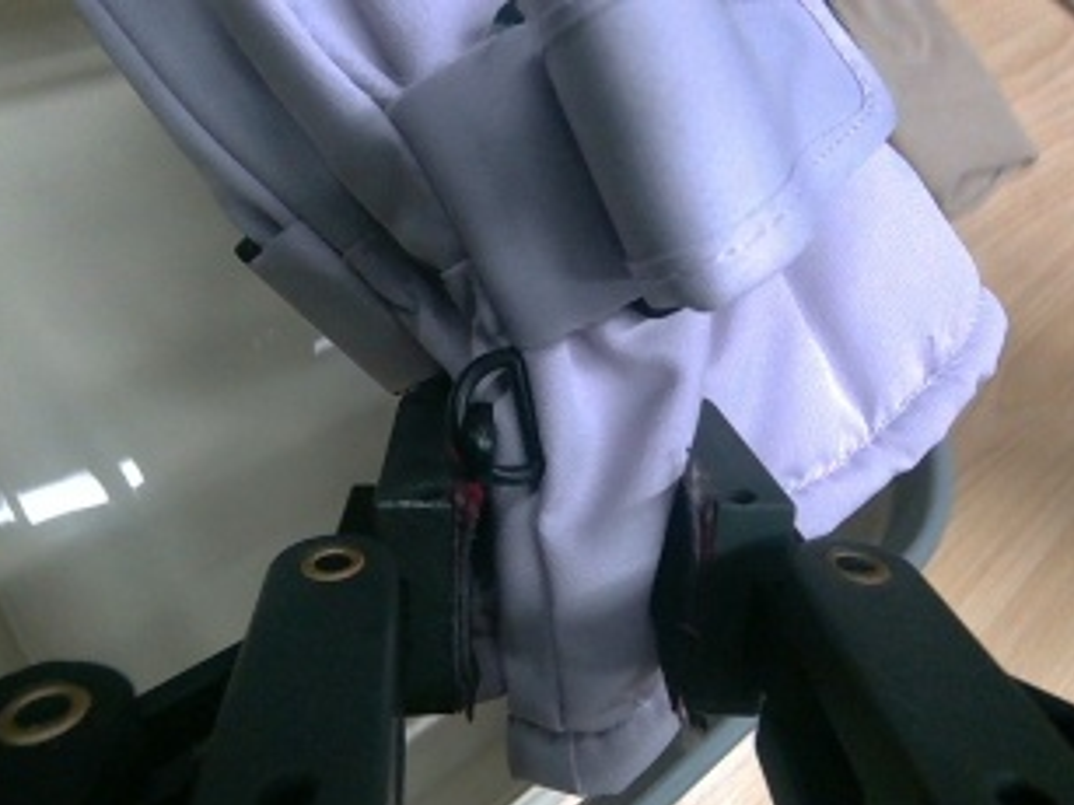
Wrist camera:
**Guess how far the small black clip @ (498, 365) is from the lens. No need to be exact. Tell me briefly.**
About 0.08 m from the camera.

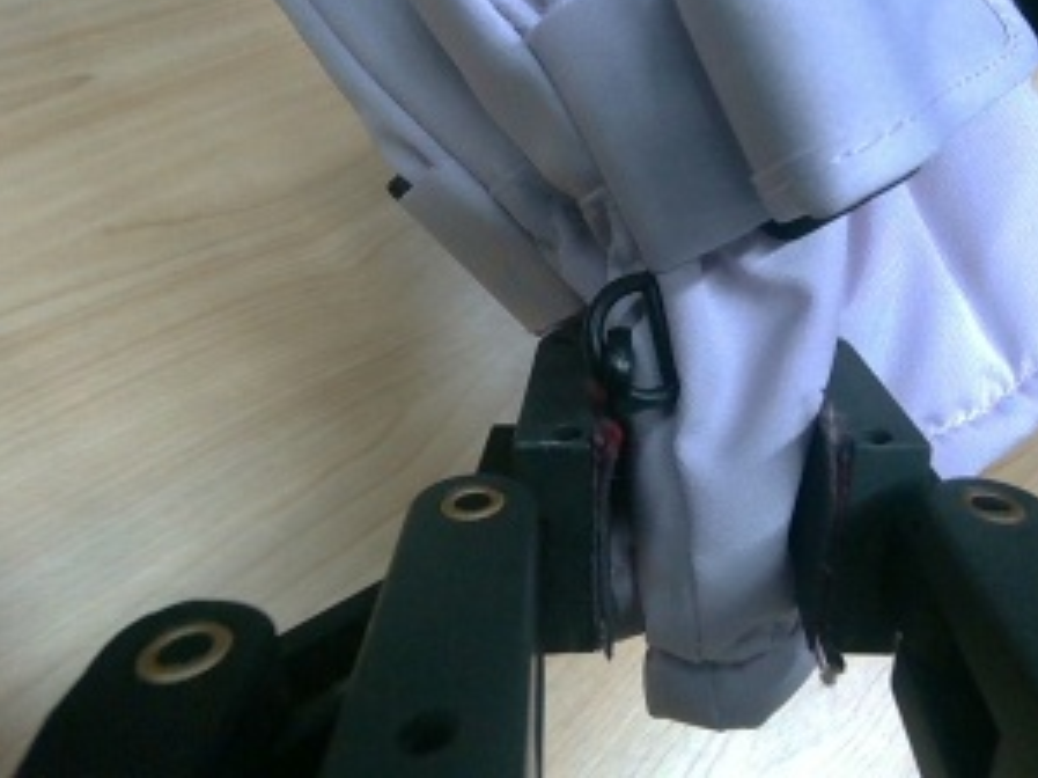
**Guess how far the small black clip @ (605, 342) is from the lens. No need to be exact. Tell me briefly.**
About 0.09 m from the camera.

